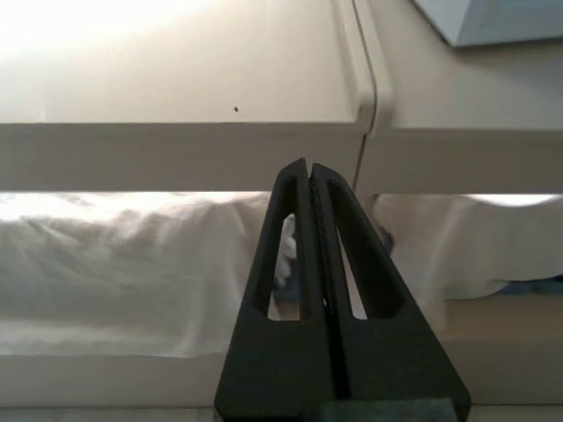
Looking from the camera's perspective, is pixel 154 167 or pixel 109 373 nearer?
pixel 154 167

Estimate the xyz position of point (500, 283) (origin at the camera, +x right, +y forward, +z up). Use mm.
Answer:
(364, 808, -120)

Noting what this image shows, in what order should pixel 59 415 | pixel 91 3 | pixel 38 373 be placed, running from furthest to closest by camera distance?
pixel 59 415
pixel 38 373
pixel 91 3

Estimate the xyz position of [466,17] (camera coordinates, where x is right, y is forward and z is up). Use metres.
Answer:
(0.176, 0.454, 0.185)

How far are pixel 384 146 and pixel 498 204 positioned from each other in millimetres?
340

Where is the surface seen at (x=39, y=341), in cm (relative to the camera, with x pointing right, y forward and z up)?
(-40.3, 78.2, -21.6)

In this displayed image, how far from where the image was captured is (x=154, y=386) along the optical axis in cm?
95.5

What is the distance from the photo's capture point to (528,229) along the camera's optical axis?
28.66 inches

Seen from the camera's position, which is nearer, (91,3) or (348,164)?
(348,164)

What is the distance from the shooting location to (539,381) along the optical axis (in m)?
0.994

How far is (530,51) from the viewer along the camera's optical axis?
495 millimetres

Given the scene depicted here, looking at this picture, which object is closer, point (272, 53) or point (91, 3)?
point (272, 53)

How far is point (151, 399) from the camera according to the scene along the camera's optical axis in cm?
102.9

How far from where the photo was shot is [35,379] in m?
0.912

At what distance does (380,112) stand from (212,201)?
35.5 centimetres

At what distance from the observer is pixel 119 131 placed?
1.358 feet

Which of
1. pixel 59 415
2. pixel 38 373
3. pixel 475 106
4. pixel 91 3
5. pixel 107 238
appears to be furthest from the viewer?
pixel 59 415

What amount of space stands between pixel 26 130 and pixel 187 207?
0.314 meters

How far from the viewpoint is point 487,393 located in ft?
3.445

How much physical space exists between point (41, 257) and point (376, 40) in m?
0.602

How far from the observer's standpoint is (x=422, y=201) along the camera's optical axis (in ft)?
2.430

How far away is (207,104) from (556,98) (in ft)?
1.065

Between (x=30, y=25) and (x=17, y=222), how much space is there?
0.341 meters
